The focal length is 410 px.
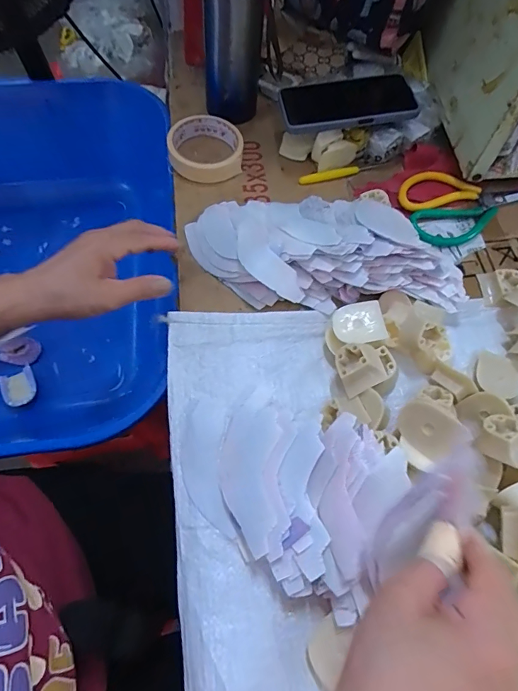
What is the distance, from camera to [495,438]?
33.8 cm

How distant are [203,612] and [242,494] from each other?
8.9 cm

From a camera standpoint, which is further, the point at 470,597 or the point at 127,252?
the point at 127,252

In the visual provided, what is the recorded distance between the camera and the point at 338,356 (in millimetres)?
387

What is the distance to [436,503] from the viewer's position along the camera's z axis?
0.265 metres

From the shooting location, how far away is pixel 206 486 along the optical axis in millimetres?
374

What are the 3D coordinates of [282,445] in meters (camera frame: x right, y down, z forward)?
(0.021, 0.085, 0.364)

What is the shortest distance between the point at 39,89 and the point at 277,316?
595 mm

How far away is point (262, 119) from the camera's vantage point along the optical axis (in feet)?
1.807

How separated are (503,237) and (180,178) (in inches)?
15.69

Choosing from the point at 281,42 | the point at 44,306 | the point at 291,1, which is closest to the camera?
the point at 44,306

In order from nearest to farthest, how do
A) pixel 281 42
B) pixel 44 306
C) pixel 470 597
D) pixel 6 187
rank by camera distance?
pixel 470 597 < pixel 44 306 < pixel 281 42 < pixel 6 187

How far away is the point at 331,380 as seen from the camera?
0.420 meters

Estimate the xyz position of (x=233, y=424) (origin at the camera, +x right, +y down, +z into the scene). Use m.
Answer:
(-0.023, 0.072, 0.394)

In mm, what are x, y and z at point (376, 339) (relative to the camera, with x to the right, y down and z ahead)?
(113, -6, 392)

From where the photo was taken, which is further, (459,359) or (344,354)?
(459,359)

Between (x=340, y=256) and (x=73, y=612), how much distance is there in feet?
1.204

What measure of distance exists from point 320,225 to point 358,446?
0.756 ft

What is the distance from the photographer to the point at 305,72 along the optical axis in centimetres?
55.5

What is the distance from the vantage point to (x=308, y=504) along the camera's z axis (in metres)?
0.339

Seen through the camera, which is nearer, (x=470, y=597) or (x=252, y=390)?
(x=470, y=597)

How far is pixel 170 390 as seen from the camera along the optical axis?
403 mm

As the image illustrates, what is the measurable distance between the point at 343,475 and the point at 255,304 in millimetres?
196
